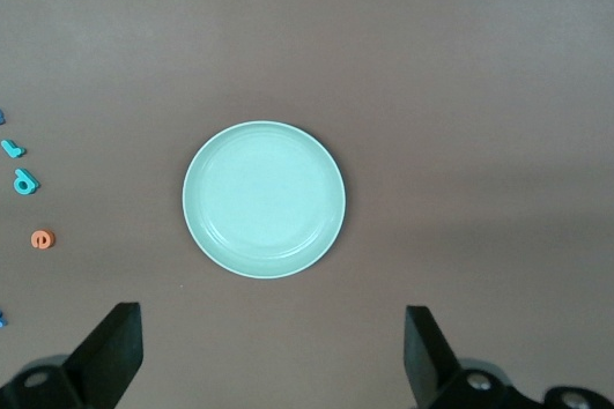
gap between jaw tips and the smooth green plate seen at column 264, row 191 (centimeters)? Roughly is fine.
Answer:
40cm
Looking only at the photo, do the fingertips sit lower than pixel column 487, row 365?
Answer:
no
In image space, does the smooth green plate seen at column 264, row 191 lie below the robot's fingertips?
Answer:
no
